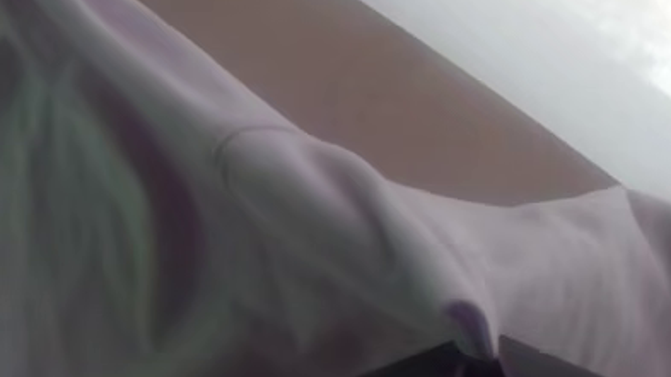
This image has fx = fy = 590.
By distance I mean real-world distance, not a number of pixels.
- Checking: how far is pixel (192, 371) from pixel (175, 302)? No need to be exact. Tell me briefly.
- Straight-line distance, pixel (192, 371) to pixel (175, 302): 3 cm.
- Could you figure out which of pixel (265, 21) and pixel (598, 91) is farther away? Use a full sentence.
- As for pixel (265, 21) and pixel (598, 91), the farther away is pixel (598, 91).
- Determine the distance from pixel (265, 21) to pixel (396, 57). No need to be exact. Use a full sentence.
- Going straight from pixel (265, 21) to pixel (396, 57) covers 9 cm.
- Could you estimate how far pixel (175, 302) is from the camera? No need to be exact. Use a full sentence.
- The depth of pixel (175, 302) is 27 cm.
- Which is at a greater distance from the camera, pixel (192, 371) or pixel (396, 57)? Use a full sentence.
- Comparing pixel (396, 57) and pixel (192, 371), the more distant object is pixel (396, 57).
